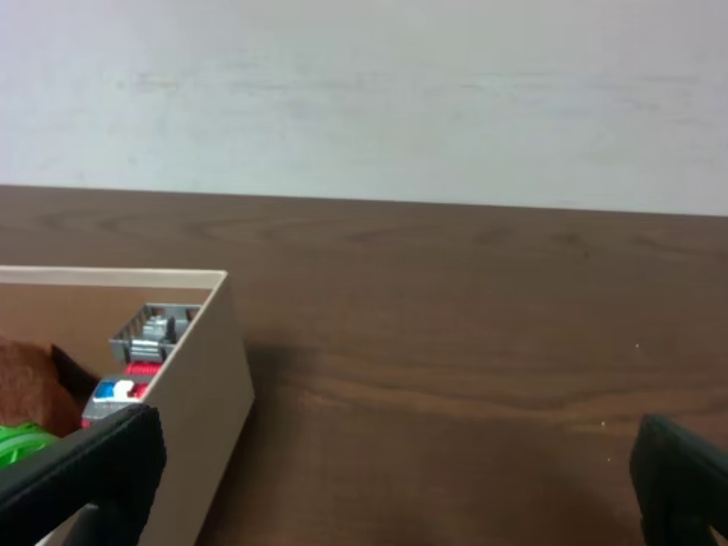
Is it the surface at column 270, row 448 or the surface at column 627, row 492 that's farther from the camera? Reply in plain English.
I'd go with the surface at column 270, row 448.
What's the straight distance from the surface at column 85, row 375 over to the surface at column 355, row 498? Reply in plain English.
They're about 20.0 centimeters apart.
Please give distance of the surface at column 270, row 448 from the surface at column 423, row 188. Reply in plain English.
Close to 38.2 centimeters.
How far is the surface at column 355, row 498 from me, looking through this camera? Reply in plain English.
The depth is 26.9 centimeters.
